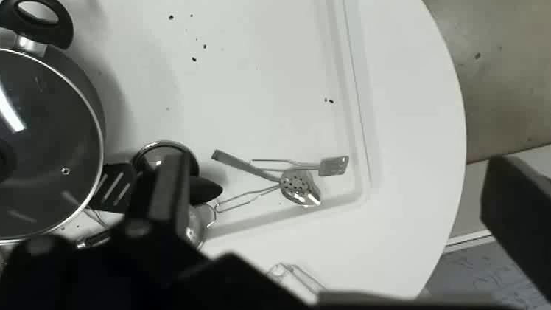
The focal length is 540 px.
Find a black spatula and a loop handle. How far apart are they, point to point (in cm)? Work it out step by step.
Black spatula: pixel (116, 187), depth ~ 73.7 cm
Loop handle: pixel (36, 16), depth ~ 62.1 cm
Difference in the image plane ~ 22.3 cm
Depth difference = 73.7 - 62.1 = 11.6 cm
Distance = sqrt(difference in the image plane**2 + depth difference**2) = sqrt(22.3**2 + 11.6**2) = 25.1 cm
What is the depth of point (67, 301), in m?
0.09
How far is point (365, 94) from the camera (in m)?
0.77
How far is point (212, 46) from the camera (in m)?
0.73
